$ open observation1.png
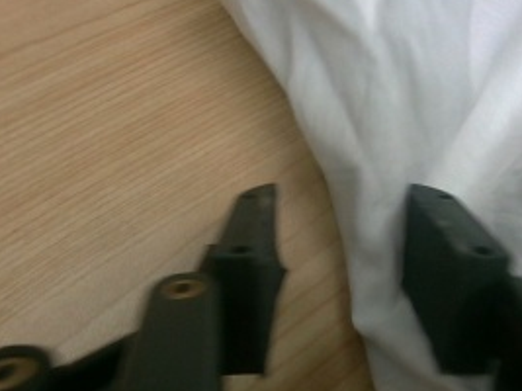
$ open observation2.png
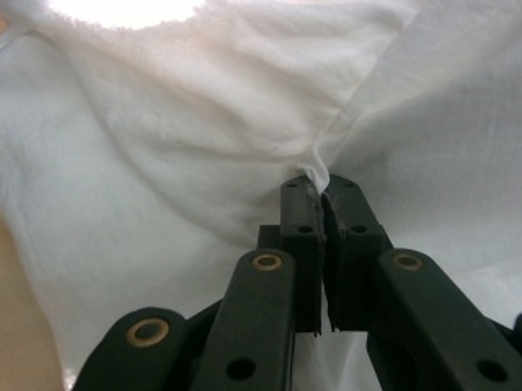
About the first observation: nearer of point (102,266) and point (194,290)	Point (194,290)
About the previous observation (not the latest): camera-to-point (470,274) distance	7 centimeters
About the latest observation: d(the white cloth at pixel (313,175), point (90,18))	13 centimeters
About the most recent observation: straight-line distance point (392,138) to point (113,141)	11 centimeters
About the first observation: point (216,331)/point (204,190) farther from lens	Point (204,190)
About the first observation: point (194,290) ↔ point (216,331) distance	1 centimeter
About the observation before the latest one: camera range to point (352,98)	10 centimeters
